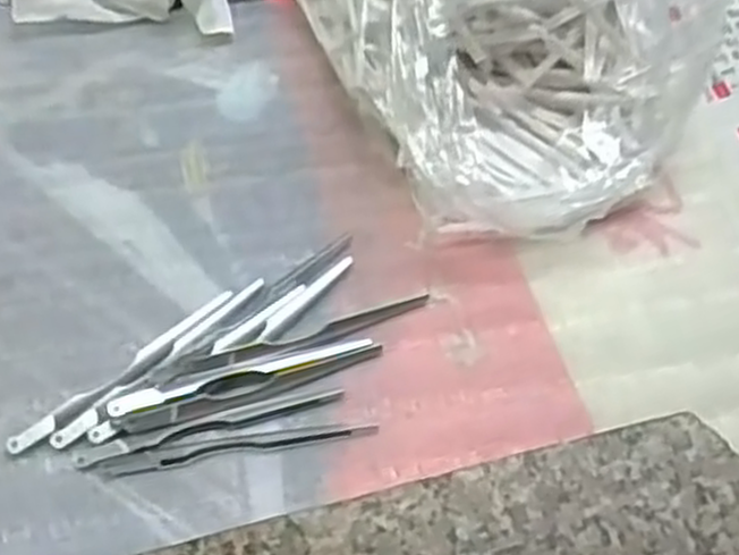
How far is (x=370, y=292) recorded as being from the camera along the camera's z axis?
1.229 ft

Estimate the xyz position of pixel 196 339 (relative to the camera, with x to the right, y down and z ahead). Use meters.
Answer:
(-0.069, 0.025, 0.353)

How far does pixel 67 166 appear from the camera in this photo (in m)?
0.40

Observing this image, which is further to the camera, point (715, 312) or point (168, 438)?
point (715, 312)

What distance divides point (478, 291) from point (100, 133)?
186mm

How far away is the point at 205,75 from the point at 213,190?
0.07 meters

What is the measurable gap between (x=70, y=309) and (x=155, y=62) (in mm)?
136

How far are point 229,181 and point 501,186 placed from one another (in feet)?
0.39

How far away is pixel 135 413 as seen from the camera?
0.33 meters

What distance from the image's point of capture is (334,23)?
1.425 feet

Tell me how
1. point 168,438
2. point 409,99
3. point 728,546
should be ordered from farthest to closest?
point 409,99 > point 168,438 > point 728,546

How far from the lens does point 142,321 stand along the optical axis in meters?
0.36

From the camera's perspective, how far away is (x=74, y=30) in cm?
43.8

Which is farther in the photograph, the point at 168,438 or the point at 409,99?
the point at 409,99

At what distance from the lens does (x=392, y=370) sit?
35.7 centimetres

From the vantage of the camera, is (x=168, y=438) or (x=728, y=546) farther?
(x=168, y=438)

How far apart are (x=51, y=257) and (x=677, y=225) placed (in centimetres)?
26.9

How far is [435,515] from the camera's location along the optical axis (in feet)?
0.96

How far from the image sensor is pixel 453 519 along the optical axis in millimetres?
294

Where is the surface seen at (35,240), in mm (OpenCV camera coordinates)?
(-142, -15, 383)

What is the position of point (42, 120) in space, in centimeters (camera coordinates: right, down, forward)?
(-14.9, -7.0, 41.5)

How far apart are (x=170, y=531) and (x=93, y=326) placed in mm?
94

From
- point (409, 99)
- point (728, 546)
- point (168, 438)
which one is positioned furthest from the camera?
point (409, 99)
